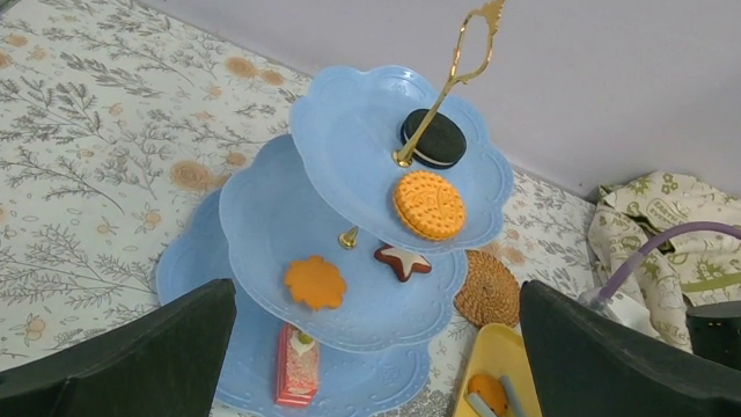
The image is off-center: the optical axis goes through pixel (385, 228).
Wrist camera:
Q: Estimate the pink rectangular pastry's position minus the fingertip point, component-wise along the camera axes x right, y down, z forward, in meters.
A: (-0.066, 0.106, 0.230)
